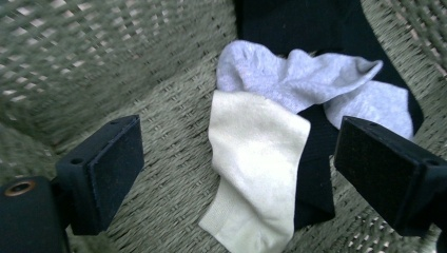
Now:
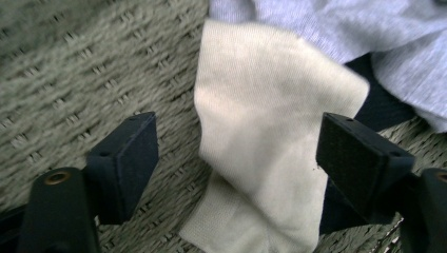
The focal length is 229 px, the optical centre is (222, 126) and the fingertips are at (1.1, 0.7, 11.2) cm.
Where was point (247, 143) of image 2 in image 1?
[241, 160]
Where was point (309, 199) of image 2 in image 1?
[284, 199]
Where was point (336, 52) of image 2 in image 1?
[294, 104]
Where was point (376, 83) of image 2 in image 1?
[328, 122]
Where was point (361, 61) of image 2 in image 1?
[315, 109]
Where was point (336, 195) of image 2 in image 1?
[305, 198]
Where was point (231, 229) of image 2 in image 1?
[233, 221]
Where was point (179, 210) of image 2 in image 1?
[199, 209]
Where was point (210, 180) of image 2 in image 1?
[219, 187]
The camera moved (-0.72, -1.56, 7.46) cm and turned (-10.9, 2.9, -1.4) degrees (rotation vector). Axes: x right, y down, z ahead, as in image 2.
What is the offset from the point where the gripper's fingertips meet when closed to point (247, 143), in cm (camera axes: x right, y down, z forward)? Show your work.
Match in image 1: (241, 160)
Lens distortion: small
Corrected for the turn = (241, 160) rotated by (10.9, -2.9, 1.4) degrees = (229, 116)
Parallax in y = 116 − 143 = -27 px
Pixels from centre = 116 − 126 = -10 px
Depth = (focal length × move down − pixels from centre × move ahead) / parallax = (229 × (-1.56) − (-10) × 7.46) / (-27) = (-357.24 − (-74.6)) / (-27) = -282.64 / (-27) = 10.5 cm
Right of the camera = (x − centre x) × depth / focal length = (247 − 222) × 10.5 / 229 = 1.1 cm
Down from the camera = (y − centre y) × depth / focal length = (143 − 126) × 10.5 / 229 = 0.8 cm
Offset = (right, down, depth) − fingertips = (1.1, 0.8, 10.5) − (1.1, 0.7, 11.2) = (0.0, 0.1, -0.7) cm
Between the fingers? yes
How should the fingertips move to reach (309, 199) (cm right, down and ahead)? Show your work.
Match in image 1: (284, 199)
Lens distortion: small
Corrected for the turn = (284, 199) rotated by (10.9, -2.9, 1.4) degrees = (268, 154)
Parallax in y = 154 − 199 = -45 px
Pixels from centre = 154 − 126 = 28 px
Depth = (focal length × move down − pixels from centre × move ahead) / parallax = (229 × (-1.56) − 28 × 7.46) / (-45) = (-357.24 − 208.88) / (-45) = -566.12 / (-45) = 12.6 cm
Right of the camera = (x − centre x) × depth / focal length = (309 − 222) × 12.6 / 229 = 4.8 cm
Down from the camera = (y − centre y) × depth / focal length = (199 − 126) × 12.6 / 229 = 4.0 cm
Offset = (right, down, depth) − fingertips = (4.8, 4.0, 12.6) − (1.1, 0.7, 11.2) = (3.7, 3.3, 1.4) cm
Between the fingers? no
